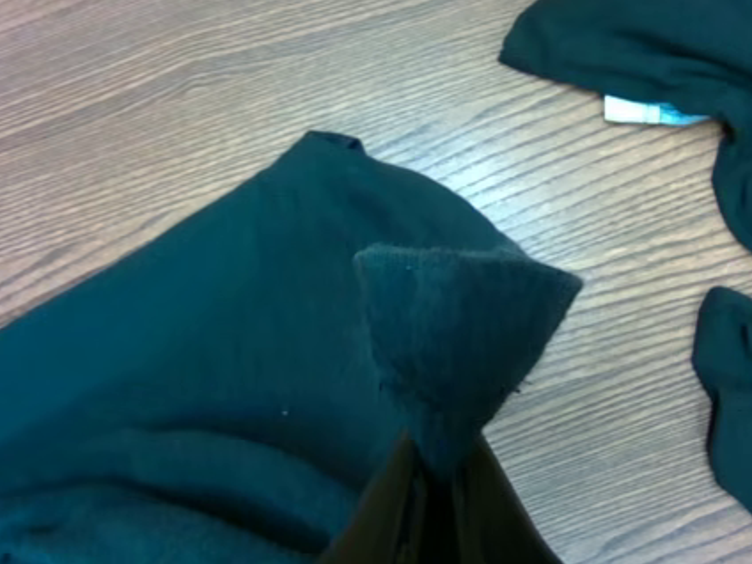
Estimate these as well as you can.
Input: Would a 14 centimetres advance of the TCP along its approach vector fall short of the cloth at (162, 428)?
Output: Yes
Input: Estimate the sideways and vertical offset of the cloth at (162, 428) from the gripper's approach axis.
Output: Left 17.4 centimetres, down 18.1 centimetres
